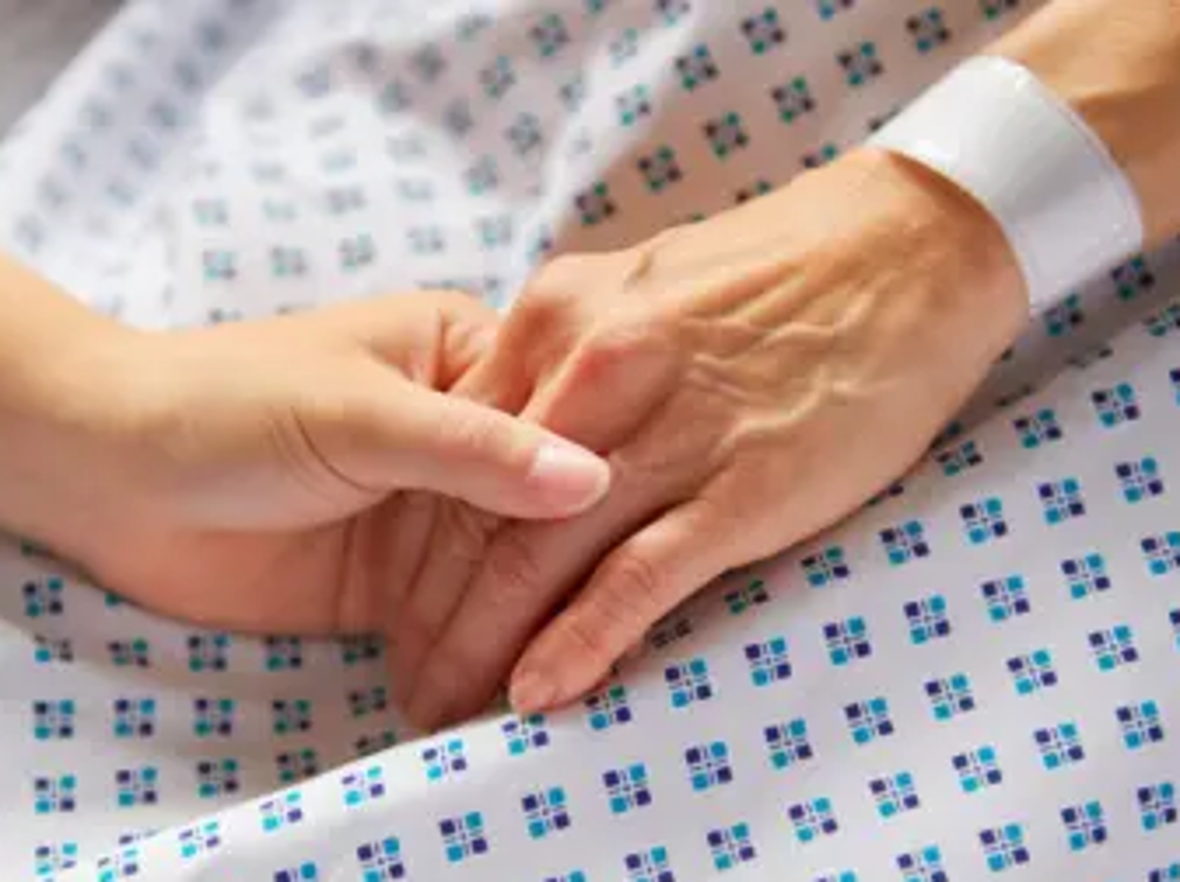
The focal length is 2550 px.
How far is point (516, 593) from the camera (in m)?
0.608
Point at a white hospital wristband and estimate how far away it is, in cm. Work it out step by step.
Position in the image: (1024, 173)
Opposite edges: (933, 85), (1118, 260)
Size in the image = √((1118 − 933)² + (260 − 85)²) = 255 px
Real size ≈ 6.0 cm
Depth = focal length × real size ÷ size in the image = 2550 × 6.0 ÷ 255 = 60.0 cm
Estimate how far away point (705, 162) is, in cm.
66.2
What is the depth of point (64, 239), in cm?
73.9
